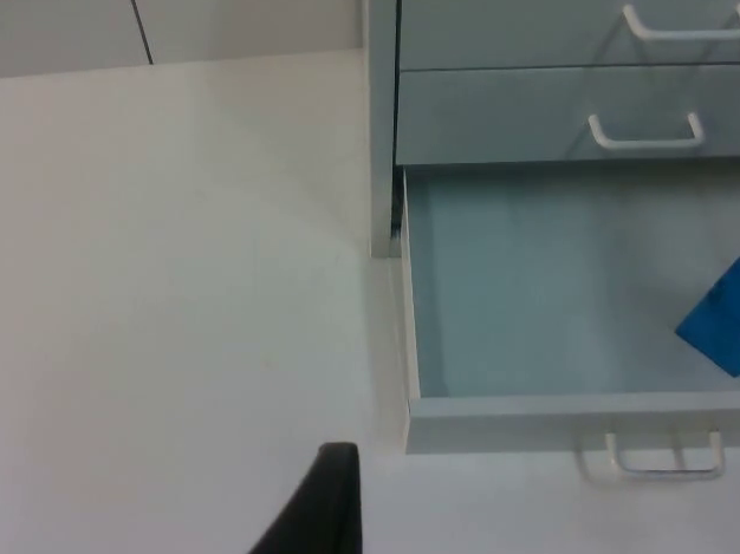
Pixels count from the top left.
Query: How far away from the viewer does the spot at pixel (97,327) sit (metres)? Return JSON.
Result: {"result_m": 0.523}
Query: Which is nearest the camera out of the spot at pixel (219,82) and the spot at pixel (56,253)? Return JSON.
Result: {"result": "spot at pixel (56,253)"}
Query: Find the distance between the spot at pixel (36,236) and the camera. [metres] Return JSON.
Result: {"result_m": 0.574}
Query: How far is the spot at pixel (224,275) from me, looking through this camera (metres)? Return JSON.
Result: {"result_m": 0.552}
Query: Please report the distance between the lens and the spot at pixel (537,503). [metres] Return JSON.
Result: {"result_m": 0.445}
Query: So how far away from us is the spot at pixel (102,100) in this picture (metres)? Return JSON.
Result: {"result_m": 0.673}
